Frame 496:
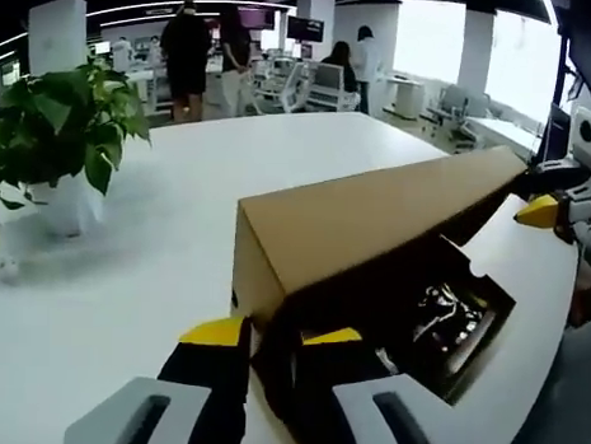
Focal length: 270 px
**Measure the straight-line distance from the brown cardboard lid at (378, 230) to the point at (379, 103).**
187.9 in

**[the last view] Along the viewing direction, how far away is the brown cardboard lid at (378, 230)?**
3.9 in

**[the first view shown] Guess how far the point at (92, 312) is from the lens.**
10.8 in

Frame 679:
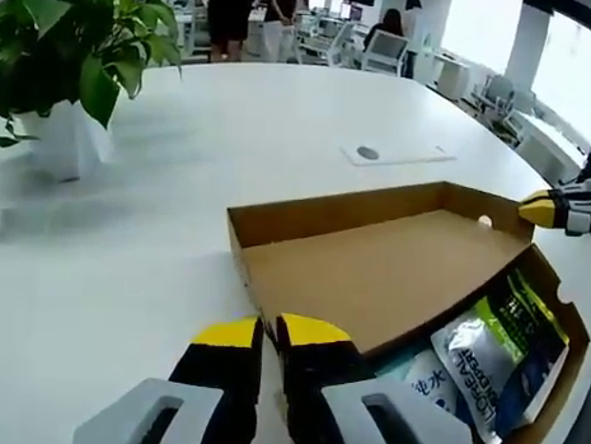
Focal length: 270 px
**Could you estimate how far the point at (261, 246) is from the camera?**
9.9 in

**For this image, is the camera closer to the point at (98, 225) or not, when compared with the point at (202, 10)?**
yes

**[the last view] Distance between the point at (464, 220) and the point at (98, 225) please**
17.8 in

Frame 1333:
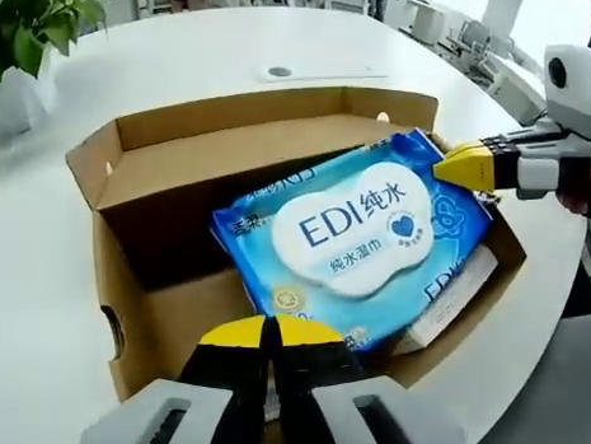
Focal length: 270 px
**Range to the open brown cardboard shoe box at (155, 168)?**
7.4 in

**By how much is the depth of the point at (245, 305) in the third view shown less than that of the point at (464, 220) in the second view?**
3.6 in

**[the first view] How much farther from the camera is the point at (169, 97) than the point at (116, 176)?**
76.9 in

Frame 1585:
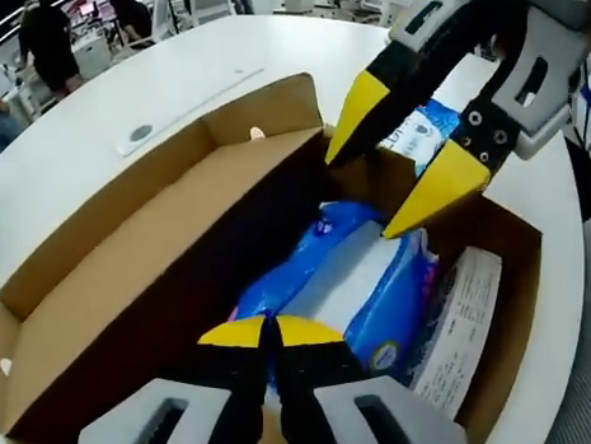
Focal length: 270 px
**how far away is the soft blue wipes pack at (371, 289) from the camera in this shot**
5.1 in

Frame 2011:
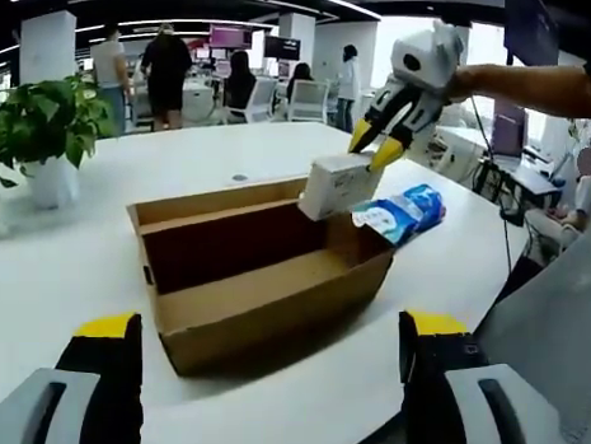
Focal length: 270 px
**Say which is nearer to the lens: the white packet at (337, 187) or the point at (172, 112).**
the white packet at (337, 187)

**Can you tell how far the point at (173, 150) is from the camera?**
32.1 in

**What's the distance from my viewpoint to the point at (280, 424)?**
8.3 in

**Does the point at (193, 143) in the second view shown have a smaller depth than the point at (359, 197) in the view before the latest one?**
no

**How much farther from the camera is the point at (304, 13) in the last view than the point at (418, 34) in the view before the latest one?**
207.4 in

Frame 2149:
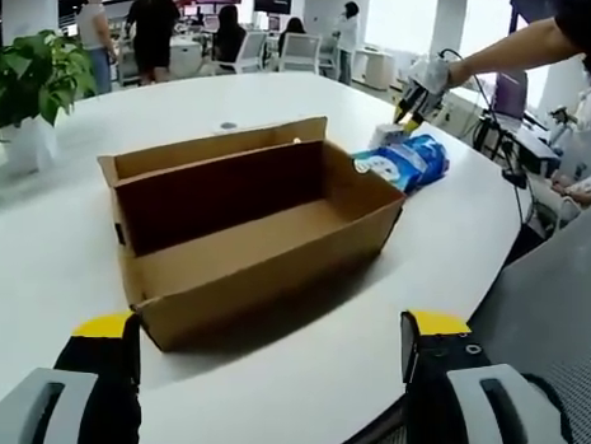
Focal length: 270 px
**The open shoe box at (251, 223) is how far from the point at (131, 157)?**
8.8 in

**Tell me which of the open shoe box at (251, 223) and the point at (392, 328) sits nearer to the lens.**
the point at (392, 328)

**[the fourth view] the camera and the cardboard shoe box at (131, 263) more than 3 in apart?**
yes

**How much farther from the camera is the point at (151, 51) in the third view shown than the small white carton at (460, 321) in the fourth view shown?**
13.2 in

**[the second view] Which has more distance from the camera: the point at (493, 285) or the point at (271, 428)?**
the point at (493, 285)

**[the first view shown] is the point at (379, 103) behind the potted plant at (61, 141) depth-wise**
yes

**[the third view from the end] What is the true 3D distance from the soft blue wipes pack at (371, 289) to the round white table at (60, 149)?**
22.0 in

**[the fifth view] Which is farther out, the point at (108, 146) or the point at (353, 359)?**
the point at (108, 146)

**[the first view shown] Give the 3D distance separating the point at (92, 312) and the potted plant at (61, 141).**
9.6 in

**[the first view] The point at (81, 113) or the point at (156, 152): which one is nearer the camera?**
the point at (81, 113)

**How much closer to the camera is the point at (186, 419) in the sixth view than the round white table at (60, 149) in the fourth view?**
7.3 in

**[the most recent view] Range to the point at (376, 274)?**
12.6 in

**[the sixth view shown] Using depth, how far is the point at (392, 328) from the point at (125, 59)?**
129.3 in

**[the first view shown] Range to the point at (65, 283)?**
11.6 in

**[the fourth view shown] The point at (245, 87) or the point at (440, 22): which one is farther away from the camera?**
the point at (245, 87)

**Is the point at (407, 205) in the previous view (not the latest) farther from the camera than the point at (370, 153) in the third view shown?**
yes

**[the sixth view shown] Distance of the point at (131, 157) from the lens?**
14.2 in

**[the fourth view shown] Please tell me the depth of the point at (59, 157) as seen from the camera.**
13.3 in

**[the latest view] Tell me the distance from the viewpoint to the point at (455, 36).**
133.6 in

